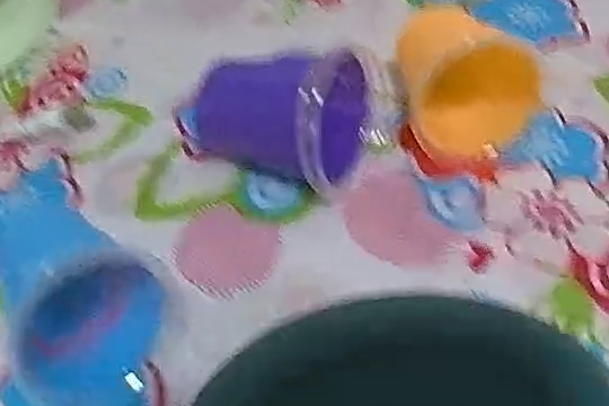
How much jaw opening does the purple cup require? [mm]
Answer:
60 mm.
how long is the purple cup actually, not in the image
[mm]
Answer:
91 mm.
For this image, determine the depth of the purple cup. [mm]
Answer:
303 mm.
